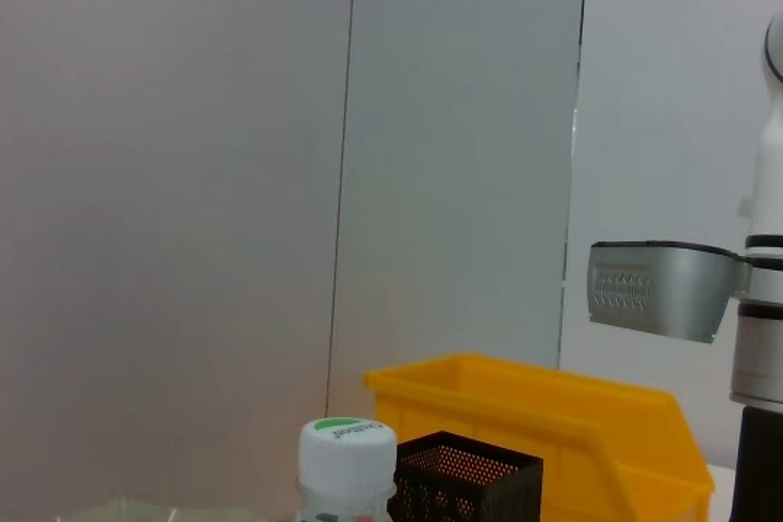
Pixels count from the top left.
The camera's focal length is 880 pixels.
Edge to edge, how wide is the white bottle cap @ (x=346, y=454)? about 3.1 cm
